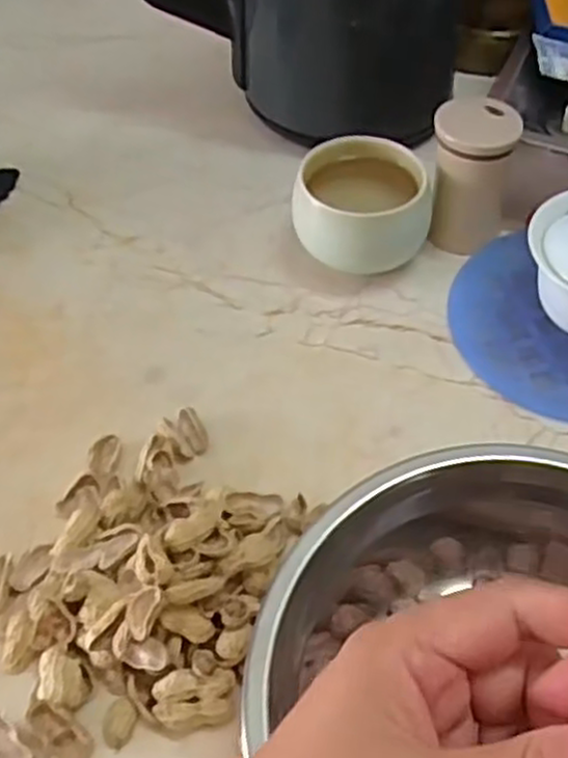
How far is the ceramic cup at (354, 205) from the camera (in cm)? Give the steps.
Edge pixels: (291, 202), (433, 202)
True size ≈ 8.7 cm
Size in pixels = 433 − 291 = 142 px
Focal length ≈ 780 px
Depth = focal length × true size / size in pixels = 780 × 8.7 / 142 = 47.8 cm
